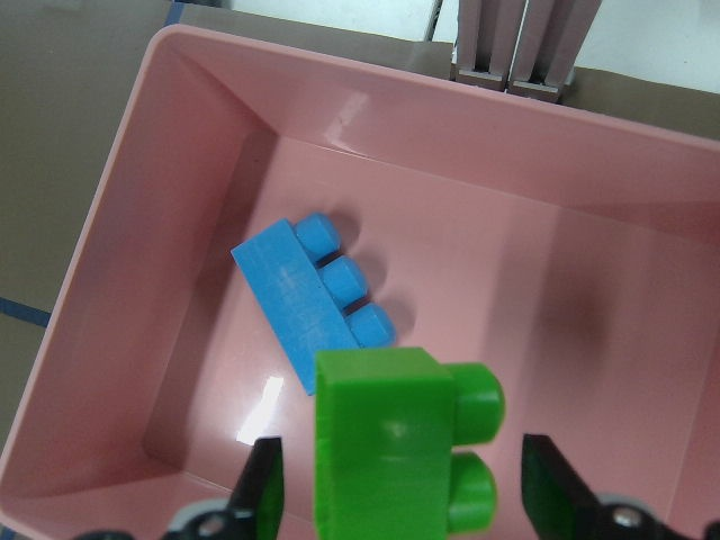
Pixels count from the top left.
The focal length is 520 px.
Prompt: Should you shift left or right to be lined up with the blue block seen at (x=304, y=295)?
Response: left

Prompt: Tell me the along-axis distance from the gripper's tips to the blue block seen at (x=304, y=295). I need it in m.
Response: approximately 0.131 meters

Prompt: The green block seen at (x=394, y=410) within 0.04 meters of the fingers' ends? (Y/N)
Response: Y

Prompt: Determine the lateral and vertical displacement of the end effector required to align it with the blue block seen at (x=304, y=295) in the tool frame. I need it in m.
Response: 0.044 meters left / 0.030 meters up

